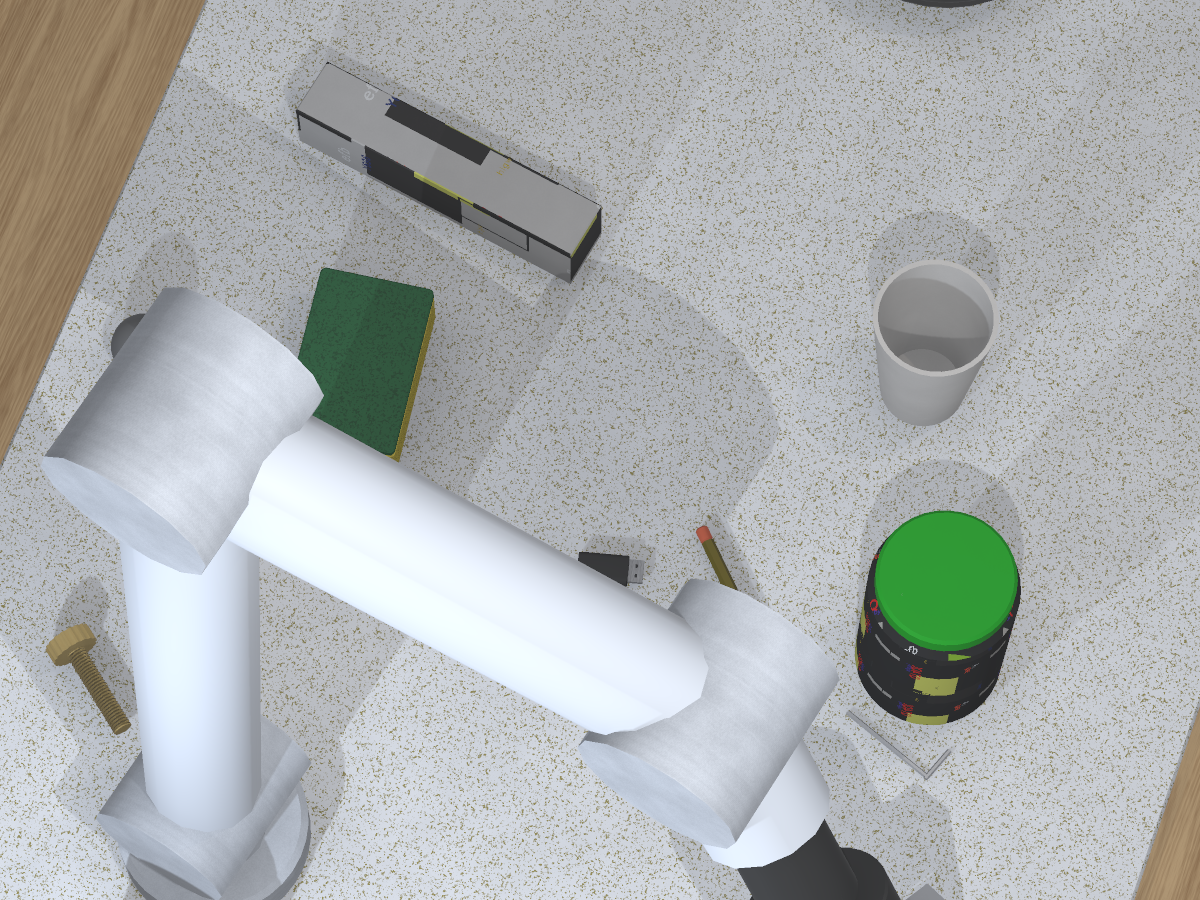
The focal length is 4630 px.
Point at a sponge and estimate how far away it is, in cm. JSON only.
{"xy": [367, 354], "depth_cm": 276.4}
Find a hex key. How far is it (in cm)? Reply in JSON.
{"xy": [898, 752], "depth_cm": 272.0}
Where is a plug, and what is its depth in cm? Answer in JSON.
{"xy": [615, 566], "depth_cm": 275.0}
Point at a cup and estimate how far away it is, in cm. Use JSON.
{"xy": [931, 338], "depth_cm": 279.2}
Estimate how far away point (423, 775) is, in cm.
271.6
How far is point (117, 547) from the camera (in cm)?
276.3
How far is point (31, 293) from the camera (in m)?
3.76
